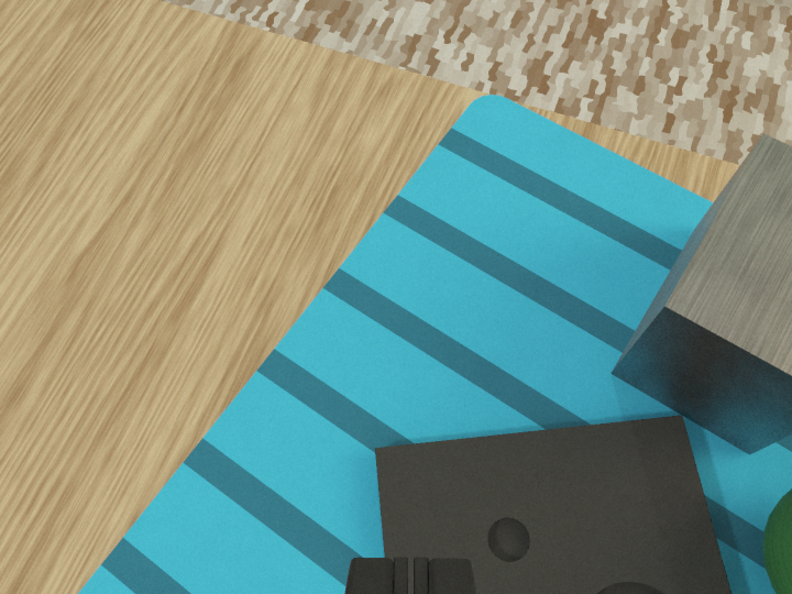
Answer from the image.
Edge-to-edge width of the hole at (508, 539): 2 cm
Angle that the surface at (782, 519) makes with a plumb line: 10°
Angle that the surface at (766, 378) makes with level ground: 90°
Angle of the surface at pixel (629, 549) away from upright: 90°
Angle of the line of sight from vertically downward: 24°
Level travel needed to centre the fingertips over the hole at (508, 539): 5 cm
